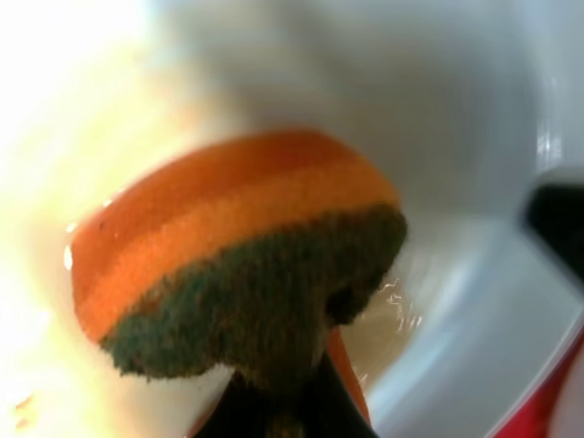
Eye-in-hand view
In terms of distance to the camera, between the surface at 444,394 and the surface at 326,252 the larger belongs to the surface at 444,394.
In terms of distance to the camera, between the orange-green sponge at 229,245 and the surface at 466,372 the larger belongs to the surface at 466,372.
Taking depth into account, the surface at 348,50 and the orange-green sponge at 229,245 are 1.7 inches apart.
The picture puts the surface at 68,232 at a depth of 2.8 inches.
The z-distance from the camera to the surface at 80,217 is 2.7 inches.
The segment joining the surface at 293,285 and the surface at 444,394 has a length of 3.7 inches.
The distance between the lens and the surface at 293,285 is 2.9 inches.
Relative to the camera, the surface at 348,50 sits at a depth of 3.0 inches.
